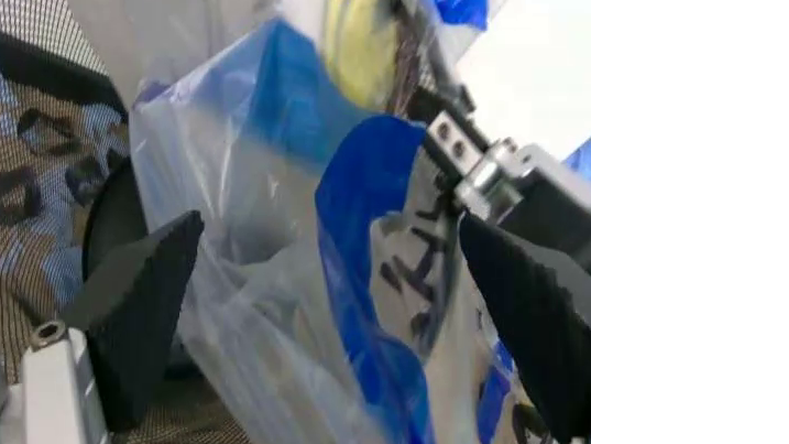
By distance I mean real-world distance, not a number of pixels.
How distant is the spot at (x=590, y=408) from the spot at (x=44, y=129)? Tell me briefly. roughly 54.8 centimeters
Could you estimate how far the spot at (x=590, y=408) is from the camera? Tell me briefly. Roughly 7.8 centimeters from the viewpoint.
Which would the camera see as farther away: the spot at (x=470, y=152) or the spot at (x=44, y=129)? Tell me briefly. The spot at (x=44, y=129).
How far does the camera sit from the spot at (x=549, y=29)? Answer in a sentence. I'd estimate 47.8 centimeters.
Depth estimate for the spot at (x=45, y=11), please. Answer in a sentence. It's 41.5 centimeters away.
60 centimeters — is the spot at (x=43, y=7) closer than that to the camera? Yes.
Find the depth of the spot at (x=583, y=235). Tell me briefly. Depth: 11.9 centimeters.
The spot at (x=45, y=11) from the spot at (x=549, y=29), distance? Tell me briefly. Estimated: 63.6 centimeters.
